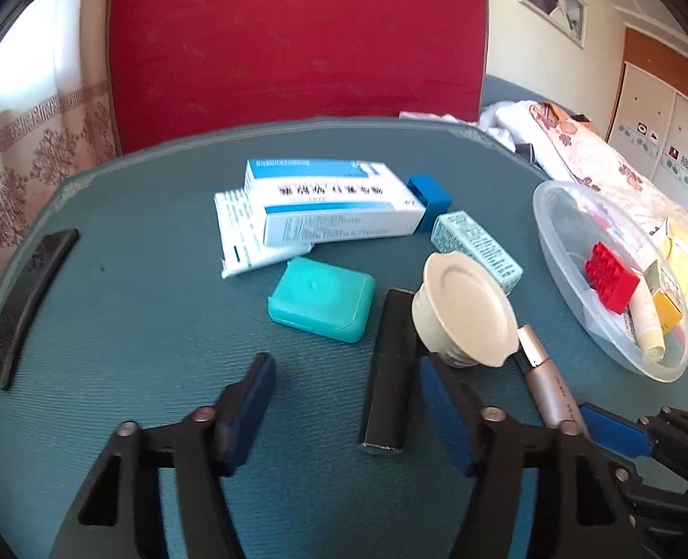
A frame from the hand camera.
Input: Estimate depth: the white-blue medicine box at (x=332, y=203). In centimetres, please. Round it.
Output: ~16 cm
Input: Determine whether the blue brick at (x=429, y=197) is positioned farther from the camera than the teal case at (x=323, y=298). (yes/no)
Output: Yes
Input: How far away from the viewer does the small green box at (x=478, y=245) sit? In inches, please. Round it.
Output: ~6 in
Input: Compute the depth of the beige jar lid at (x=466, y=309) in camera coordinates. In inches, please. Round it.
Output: ~5 in
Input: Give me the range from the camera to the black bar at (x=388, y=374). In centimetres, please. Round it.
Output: ~12 cm
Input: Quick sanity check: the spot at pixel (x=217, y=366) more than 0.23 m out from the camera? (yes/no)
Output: No
